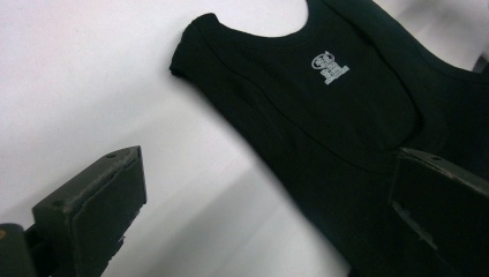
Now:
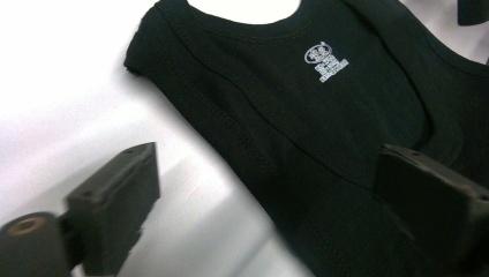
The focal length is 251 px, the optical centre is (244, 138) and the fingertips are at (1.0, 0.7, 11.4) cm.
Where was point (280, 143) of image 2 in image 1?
[293, 131]
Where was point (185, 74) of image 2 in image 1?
[217, 75]
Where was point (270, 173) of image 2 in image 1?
[286, 153]
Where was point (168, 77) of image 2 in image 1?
[205, 78]
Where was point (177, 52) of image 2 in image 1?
[210, 59]
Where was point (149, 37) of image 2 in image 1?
[190, 47]
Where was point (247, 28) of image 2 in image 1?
[264, 40]
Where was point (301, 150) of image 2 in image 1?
[311, 137]
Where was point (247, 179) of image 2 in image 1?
[267, 158]
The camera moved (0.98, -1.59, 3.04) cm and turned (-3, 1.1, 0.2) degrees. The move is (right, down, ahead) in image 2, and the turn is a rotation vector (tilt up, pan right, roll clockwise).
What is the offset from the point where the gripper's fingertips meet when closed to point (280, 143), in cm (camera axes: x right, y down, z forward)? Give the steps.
Match in image 1: (293, 131)
Lens distortion: small
Without the rotation = (293, 131) rotated by (3, -1.1, -0.2) degrees = (288, 118)
Shift in y = 118 - 143 = -25 px
Pixels from centre = 118 - 138 = -20 px
Depth = (focal length × move down - pixels from centre × move ahead) / shift = (251 × (-1.59) - (-20) × 3.04) / (-25) = (-399.09 - (-60.8)) / (-25) = -338.29 / (-25) = 13.5 cm
Right of the camera = (x - centre x) × depth / focal length = (280 - 244) × 13.5 / 251 = 1.9 cm
Down from the camera = (y - centre y) × depth / focal length = (143 - 138) × 13.5 / 251 = 0.3 cm
From the fingertips = (right, down, depth) - fingertips = (1.9, 0.3, 13.5) - (1.0, 0.7, 11.4) = (0.9, -0.4, 2.1) cm
Would closing now pinch that exact spot? no
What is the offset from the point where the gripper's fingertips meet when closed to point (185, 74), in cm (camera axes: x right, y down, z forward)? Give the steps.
Match in image 1: (217, 75)
Lens distortion: small
Without the rotation = (217, 75) rotated by (3, -1.1, -0.2) degrees = (211, 61)
Shift in x = 211 - 185 = 26 px
Pixels from centre = 211 - 244 = -33 px
Depth = (focal length × move right - pixels from centre × move ahead) / shift = (251 × 0.98 - (-33) × 3.04) / 26 = (245.98 - (-100.32)) / 26 = 346.3 / 26 = 13.3 cm
Right of the camera = (x - centre x) × depth / focal length = (185 - 244) × 13.3 / 251 = -3.1 cm
Down from the camera = (y - centre y) × depth / focal length = (74 - 138) × 13.3 / 251 = -3.4 cm
From the fingertips = (right, down, depth) - fingertips = (-3.1, -3.4, 13.3) - (1.0, 0.7, 11.4) = (-4.1, -4.1, 1.9) cm
Would closing now pinch that exact spot? no
